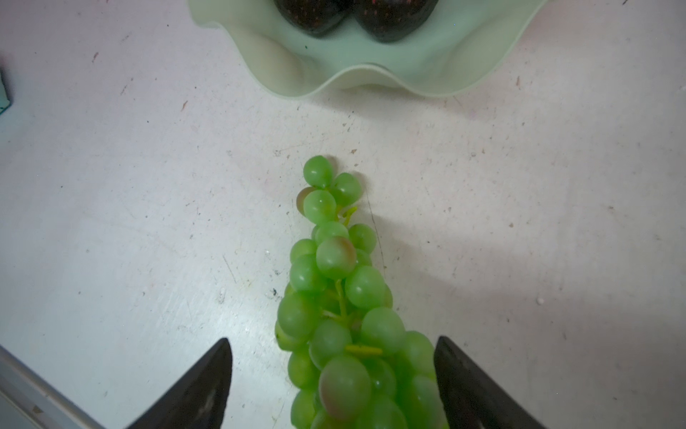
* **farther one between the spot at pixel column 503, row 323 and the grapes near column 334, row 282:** The spot at pixel column 503, row 323
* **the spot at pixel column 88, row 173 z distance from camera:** 20.3 cm
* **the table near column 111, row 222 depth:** 18.9 cm
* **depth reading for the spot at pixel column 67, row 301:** 18.3 cm
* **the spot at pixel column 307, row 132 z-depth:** 17.3 cm
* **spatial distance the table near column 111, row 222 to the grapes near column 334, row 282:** 19.4 cm
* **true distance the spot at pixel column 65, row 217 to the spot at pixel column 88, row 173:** 3.8 cm
